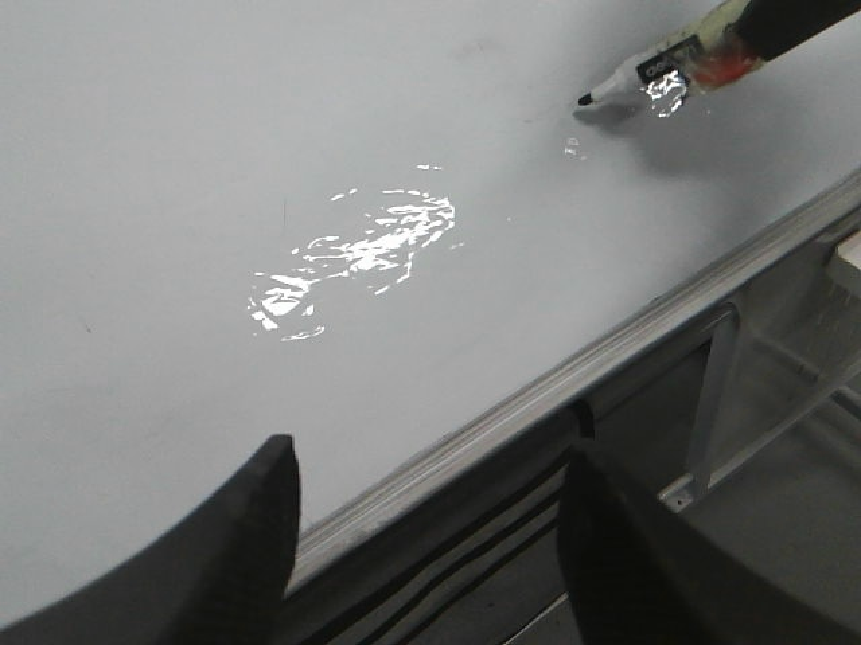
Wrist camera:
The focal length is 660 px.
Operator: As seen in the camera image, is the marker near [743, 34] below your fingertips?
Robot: No.
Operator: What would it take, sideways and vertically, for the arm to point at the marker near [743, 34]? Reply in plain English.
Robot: Relative to where the gripper currently aims, the marker near [743, 34] lies 5.1 in right and 3.0 in up.
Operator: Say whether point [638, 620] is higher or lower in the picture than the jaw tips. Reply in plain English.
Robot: In the picture, point [638, 620] appears lower than the jaw tips.
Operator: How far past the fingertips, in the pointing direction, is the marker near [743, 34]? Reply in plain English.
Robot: Counting only the direction the gripper points, the marker near [743, 34] is ahead of the jaw tips by 7.5 in.
